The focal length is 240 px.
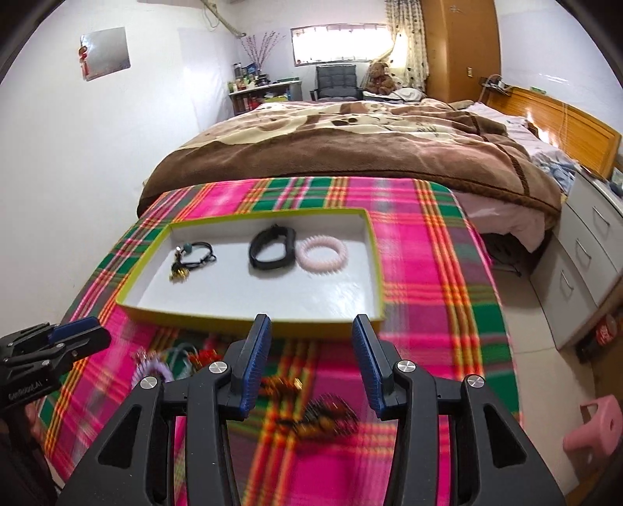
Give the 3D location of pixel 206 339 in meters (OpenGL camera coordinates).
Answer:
(-0.097, -0.074, -0.204)

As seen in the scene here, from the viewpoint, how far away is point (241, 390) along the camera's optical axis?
69 mm

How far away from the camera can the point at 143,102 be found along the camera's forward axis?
3.703ft

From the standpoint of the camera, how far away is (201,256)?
29.1 centimetres

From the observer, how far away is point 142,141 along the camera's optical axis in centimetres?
123.5

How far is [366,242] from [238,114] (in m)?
2.78

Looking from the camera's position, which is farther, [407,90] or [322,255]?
[407,90]

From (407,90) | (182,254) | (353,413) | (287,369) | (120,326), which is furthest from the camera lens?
(407,90)

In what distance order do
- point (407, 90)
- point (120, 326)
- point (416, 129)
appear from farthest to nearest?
point (407, 90)
point (416, 129)
point (120, 326)

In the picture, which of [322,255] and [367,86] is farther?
[367,86]

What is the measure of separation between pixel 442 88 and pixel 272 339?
2461 mm

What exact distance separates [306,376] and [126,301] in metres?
0.22

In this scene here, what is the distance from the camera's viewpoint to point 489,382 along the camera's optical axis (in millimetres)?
137

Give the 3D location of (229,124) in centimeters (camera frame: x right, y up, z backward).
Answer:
(-40.1, 69.1, -102.0)

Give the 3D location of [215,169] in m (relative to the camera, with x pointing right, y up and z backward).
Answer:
(-0.314, 0.308, -0.722)

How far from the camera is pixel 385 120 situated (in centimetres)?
92.1

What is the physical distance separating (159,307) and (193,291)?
0.05m

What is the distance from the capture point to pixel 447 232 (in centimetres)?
27.4

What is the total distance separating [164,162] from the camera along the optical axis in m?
0.80

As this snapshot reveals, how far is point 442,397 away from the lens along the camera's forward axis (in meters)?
0.06

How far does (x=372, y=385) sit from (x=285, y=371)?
0.388 feet

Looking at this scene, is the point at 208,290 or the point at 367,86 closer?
the point at 208,290

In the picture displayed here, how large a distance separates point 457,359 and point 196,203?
466mm
